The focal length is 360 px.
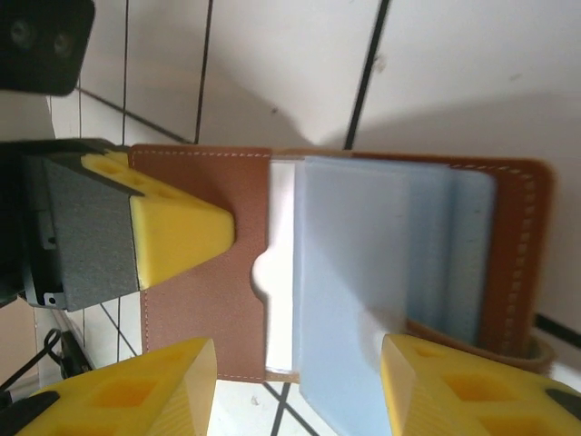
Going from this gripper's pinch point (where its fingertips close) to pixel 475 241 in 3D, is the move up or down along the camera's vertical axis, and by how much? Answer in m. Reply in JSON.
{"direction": "up", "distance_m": 0.029}

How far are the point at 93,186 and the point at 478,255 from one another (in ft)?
0.400

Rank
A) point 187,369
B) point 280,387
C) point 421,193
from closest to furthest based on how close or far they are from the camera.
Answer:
point 187,369
point 421,193
point 280,387

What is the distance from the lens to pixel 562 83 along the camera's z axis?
0.085 metres

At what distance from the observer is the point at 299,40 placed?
13.9 cm

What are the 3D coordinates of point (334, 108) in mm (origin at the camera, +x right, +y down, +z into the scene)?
(16, -42, 131)

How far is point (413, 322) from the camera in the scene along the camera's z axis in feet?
0.320

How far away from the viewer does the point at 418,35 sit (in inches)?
4.20

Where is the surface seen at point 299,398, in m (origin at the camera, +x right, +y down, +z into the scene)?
(0.004, 0.083, 0.167)

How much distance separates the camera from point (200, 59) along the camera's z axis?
186mm

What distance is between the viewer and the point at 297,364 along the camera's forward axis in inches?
5.83

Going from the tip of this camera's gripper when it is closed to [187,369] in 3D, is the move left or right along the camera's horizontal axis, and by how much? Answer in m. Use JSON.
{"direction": "left", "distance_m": 0.023}

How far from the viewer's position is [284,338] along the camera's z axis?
0.488 ft

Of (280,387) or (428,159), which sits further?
(280,387)

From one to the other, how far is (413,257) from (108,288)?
0.107 meters

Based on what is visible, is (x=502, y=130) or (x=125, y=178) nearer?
(x=502, y=130)

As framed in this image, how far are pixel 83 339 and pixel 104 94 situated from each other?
305mm

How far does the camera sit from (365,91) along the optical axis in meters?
0.122

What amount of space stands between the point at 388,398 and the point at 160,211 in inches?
3.61

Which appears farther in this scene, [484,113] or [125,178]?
[125,178]

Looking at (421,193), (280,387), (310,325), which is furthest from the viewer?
(280,387)

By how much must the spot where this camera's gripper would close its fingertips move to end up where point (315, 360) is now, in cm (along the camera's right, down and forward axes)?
(0.7, 1.4, 3.4)

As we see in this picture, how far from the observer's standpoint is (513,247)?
89 millimetres

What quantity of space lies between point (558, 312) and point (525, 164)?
1.55 inches

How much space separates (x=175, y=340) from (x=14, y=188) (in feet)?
0.280

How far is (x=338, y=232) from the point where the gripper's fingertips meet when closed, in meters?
0.038

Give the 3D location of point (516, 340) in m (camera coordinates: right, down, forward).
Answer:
(0.059, 0.031, 0.092)
